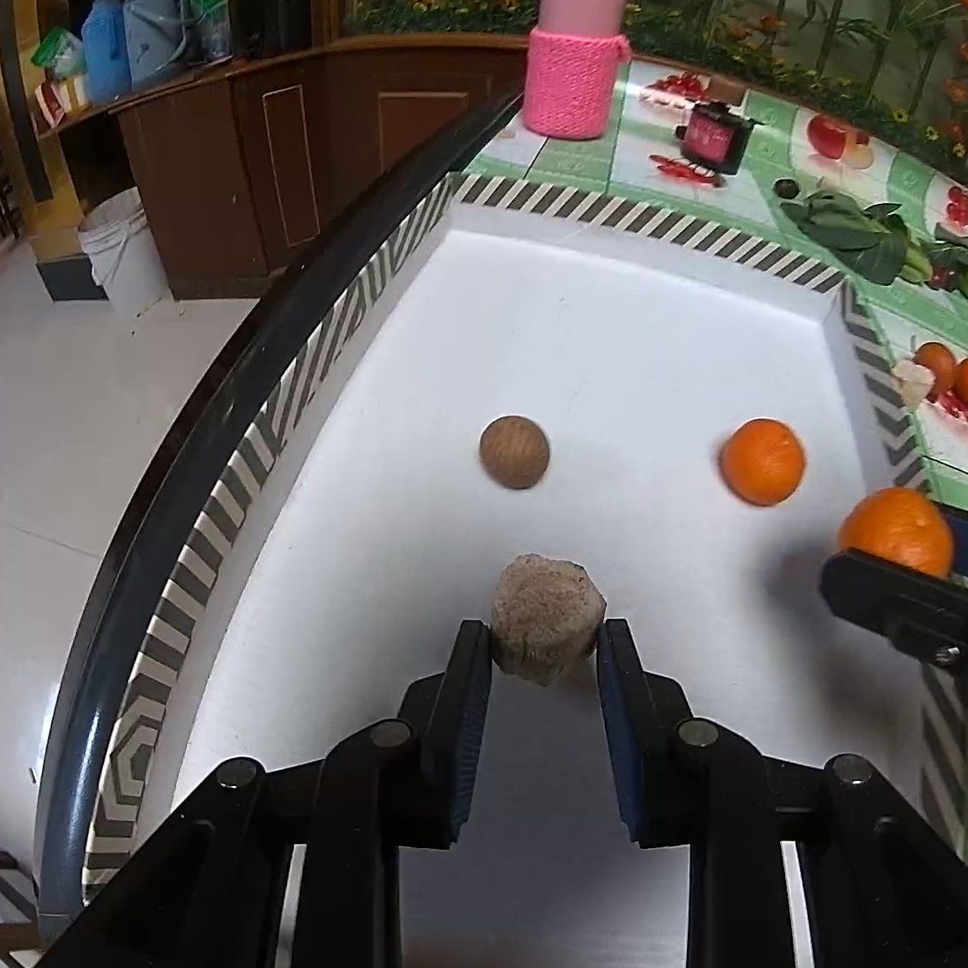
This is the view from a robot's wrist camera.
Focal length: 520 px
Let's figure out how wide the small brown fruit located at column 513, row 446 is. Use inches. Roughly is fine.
1
